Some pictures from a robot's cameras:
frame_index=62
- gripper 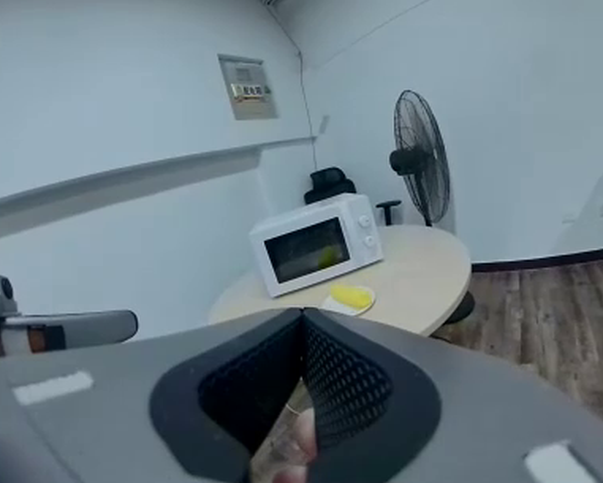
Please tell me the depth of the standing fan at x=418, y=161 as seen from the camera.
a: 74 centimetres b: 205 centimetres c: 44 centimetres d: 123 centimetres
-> d
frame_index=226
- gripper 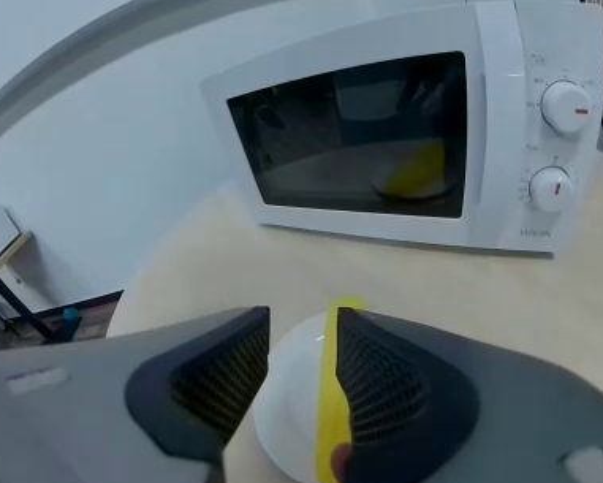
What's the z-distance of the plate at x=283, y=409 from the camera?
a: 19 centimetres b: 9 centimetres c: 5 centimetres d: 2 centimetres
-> a
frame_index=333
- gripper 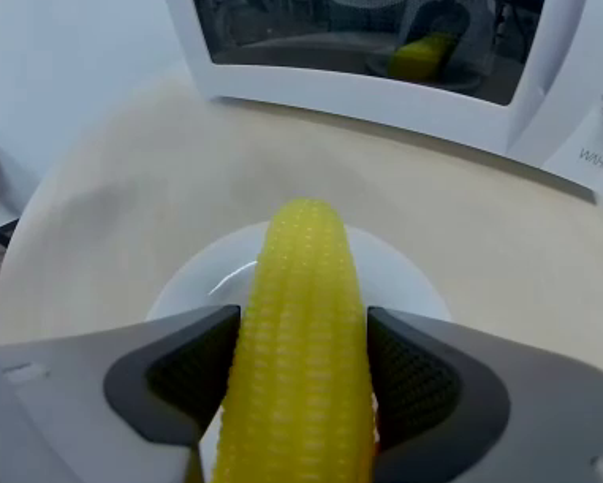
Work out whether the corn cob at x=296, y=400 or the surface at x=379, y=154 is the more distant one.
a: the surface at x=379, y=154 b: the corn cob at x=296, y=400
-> a
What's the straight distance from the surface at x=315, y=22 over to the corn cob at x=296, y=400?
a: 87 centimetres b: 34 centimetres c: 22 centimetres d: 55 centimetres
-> c
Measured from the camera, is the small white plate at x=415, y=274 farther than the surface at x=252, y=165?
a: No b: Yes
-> a
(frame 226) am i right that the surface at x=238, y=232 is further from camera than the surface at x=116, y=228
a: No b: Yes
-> a
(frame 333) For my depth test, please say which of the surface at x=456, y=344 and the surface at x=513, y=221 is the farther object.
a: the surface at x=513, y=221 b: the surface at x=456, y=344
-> a
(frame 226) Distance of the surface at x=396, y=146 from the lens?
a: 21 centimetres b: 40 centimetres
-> a
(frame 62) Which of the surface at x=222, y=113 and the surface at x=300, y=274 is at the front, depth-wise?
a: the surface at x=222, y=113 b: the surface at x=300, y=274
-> b
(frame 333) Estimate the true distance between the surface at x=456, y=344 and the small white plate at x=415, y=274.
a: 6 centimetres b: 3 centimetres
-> a
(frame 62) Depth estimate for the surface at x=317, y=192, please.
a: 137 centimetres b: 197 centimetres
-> b
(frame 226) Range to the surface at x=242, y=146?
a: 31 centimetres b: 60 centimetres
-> a
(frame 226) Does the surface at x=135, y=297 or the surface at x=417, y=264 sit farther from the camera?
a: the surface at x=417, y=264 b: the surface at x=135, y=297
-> b
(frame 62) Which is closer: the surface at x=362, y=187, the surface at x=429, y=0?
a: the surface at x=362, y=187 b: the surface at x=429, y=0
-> b
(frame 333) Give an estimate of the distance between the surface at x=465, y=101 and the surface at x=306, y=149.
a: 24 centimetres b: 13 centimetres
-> b
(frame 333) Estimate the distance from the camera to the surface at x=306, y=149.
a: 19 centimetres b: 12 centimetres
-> a
